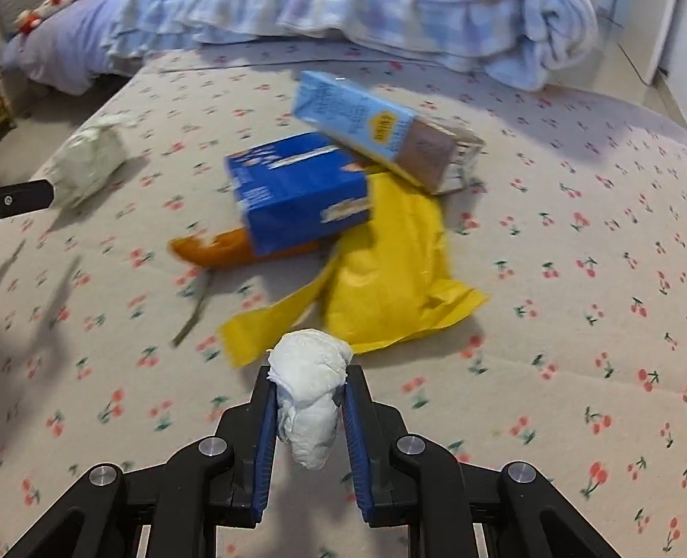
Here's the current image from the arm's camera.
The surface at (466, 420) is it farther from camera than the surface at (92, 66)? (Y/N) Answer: N
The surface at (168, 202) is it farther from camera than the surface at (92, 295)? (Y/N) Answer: Y
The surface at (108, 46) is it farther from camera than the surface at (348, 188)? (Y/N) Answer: Y
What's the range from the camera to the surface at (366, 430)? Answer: ~84 mm
